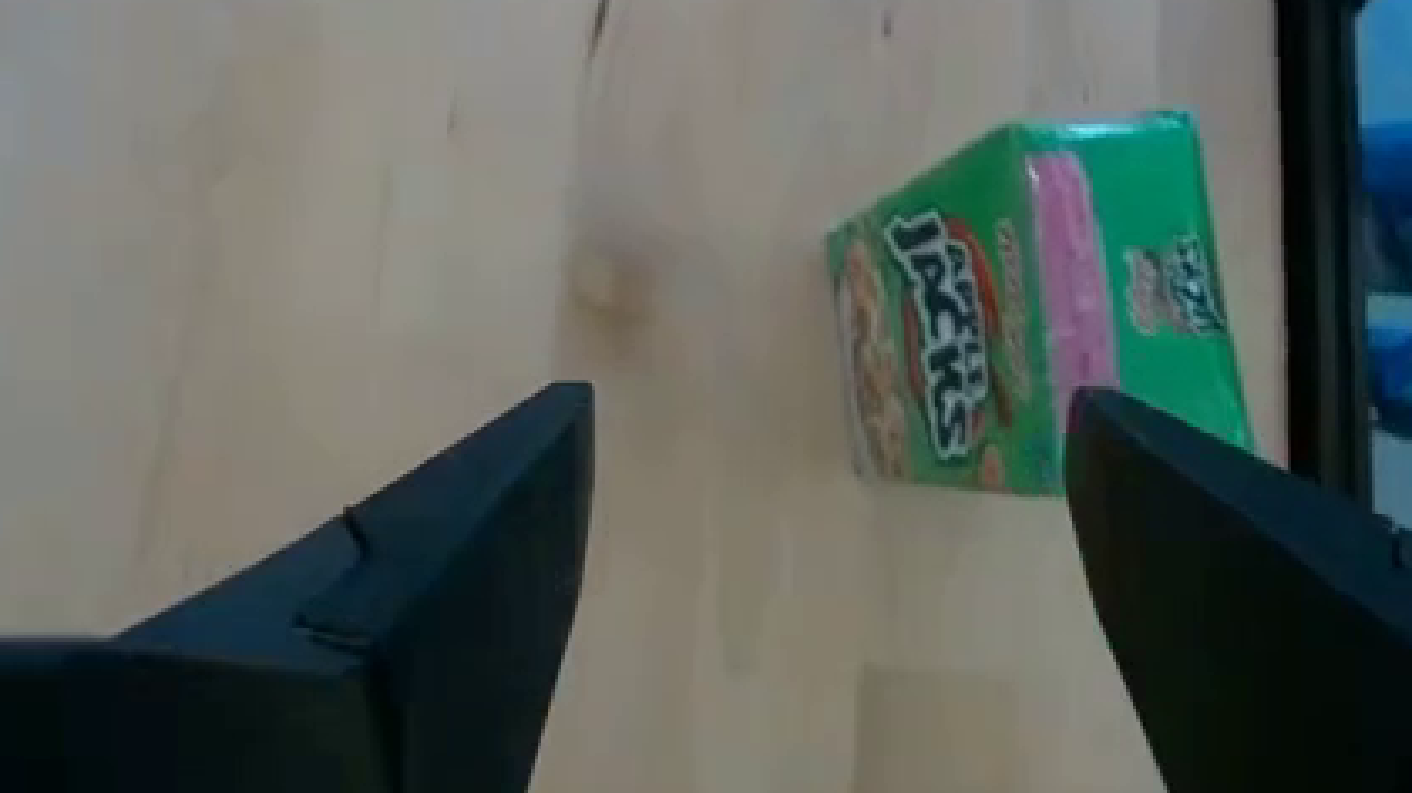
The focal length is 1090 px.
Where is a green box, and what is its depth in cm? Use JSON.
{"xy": [1027, 277], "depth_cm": 20.7}
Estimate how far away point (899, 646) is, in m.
0.305
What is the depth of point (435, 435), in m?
0.286
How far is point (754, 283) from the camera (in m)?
0.314
